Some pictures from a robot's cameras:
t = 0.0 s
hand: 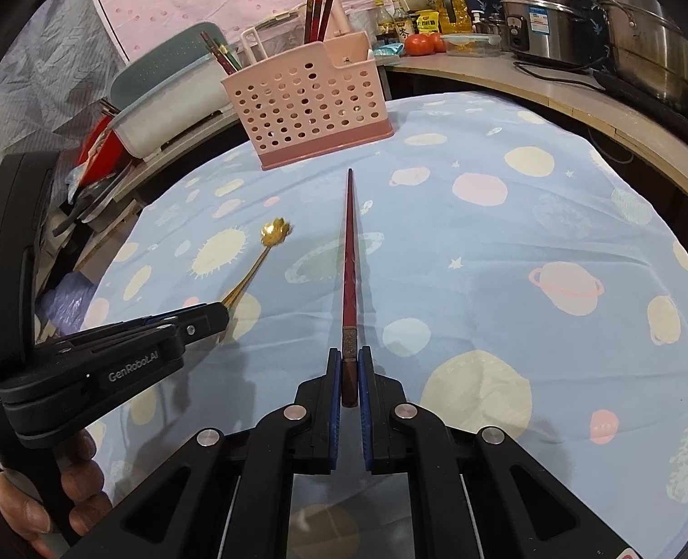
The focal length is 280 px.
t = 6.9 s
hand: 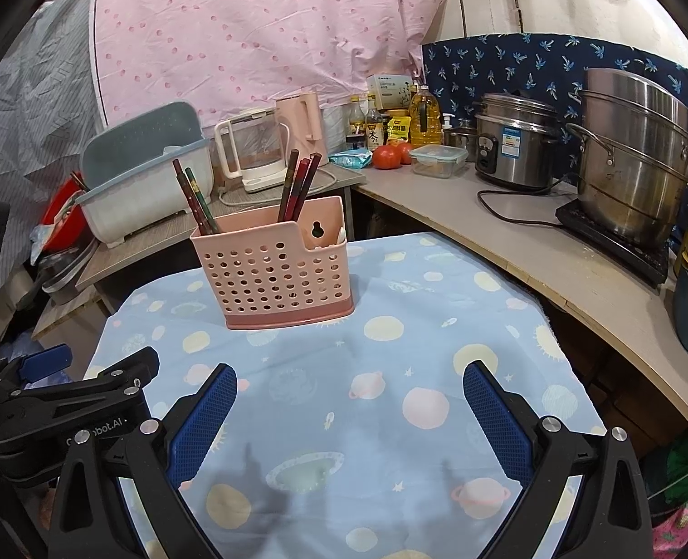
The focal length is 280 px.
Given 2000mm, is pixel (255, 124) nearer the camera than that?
yep
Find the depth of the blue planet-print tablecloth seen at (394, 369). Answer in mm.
290mm
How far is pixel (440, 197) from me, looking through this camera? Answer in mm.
606mm
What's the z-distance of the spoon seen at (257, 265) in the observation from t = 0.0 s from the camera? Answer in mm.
217mm
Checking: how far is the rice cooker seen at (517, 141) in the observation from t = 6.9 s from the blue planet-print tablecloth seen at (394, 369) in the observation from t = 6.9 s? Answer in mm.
625mm
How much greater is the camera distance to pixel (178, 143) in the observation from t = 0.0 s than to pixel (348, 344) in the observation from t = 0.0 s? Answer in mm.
417mm
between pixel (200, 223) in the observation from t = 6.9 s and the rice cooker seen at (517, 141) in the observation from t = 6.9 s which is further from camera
the rice cooker seen at (517, 141) in the observation from t = 6.9 s
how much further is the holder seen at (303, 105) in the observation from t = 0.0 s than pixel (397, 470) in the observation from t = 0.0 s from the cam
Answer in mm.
223mm
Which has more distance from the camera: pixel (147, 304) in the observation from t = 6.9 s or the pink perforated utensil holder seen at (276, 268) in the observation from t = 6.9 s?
pixel (147, 304) in the observation from t = 6.9 s
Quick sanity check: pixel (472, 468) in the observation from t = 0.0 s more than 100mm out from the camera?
nope
